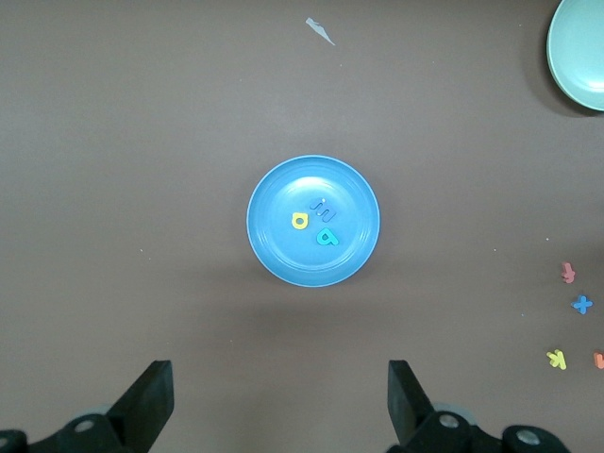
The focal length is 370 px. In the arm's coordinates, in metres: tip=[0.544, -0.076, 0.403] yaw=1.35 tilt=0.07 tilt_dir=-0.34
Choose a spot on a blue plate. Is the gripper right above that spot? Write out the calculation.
Blue plate: at (313, 211)
Where the gripper would land: (300, 231)
Gap right in the picture ≈ 0.020 m
Gap up in the picture ≈ 0.029 m
Picture right, in the arm's axes = (cos(yaw), sin(yaw)) = (cos(1.35), sin(1.35)) = (0.219, 0.976)
Picture up, in the arm's axes = (-sin(yaw), cos(yaw)) = (-0.976, 0.219)
Move = gap right × picture right + gap up × picture up = 0.020 × (0.219, 0.976) + 0.029 × (-0.976, 0.219) = (-0.024, 0.026) m
Goal = tip + move = (0.544, -0.076) + (-0.024, 0.026) = (0.520, -0.050) m
Distance to move = √((-0.024)² + 0.026²) = 0.035 m
Lined up (within 0.02 m)? 0.035 ≥ 0.02, so no
